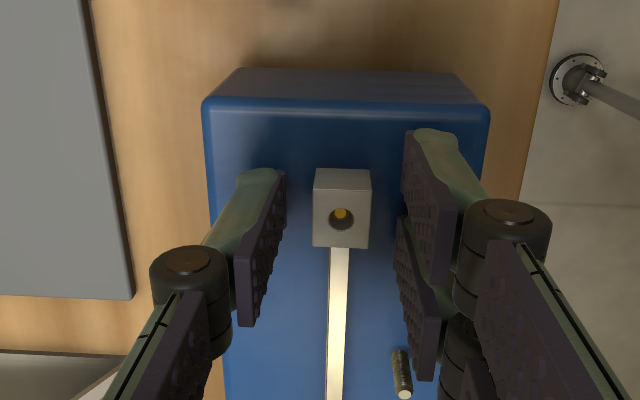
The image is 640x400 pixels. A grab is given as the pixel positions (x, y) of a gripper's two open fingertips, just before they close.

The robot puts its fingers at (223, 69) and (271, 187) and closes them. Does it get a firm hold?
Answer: No

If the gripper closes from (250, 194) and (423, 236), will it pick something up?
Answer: Yes

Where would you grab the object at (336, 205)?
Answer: [[277, 198], [406, 203]]

